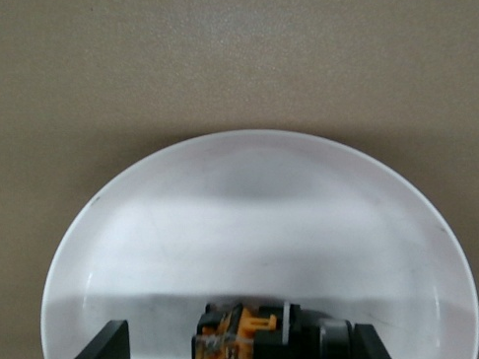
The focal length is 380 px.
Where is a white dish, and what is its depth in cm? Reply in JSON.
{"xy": [285, 216], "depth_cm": 16.8}
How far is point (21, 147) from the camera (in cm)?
16.2
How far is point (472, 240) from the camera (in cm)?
17.1
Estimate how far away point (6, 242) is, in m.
0.172
